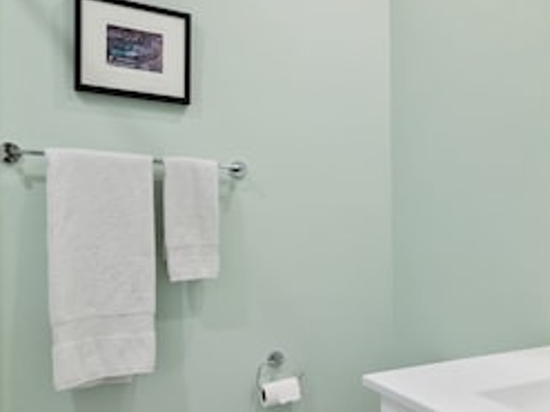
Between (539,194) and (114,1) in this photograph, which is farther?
(114,1)

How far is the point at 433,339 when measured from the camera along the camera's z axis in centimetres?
189

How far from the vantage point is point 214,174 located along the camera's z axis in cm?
192

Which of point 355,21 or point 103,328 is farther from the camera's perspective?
point 355,21

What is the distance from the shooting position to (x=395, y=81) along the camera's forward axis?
86.3 inches

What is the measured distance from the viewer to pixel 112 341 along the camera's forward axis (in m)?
1.80

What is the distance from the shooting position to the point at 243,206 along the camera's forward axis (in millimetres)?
2033

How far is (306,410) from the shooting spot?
2055 mm

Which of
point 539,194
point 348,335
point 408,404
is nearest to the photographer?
point 408,404

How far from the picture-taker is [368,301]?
2148 millimetres

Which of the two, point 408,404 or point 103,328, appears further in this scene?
point 103,328

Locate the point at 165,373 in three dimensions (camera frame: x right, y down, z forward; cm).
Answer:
(-31, 52, 191)

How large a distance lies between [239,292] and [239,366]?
0.24 metres

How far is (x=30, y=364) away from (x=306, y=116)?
1113mm

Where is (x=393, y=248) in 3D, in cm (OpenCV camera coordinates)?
(46, 16, 218)

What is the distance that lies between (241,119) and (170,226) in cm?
43

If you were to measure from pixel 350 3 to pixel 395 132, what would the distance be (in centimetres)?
49

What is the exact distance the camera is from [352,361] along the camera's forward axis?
2118mm

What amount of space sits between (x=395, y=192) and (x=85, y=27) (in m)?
1.09

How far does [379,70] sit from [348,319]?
0.94m

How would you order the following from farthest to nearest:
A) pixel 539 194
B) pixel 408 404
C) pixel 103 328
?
pixel 103 328
pixel 539 194
pixel 408 404

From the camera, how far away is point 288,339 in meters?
2.05

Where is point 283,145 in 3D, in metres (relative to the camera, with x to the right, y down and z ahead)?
(0.05, -0.20, 2.08)
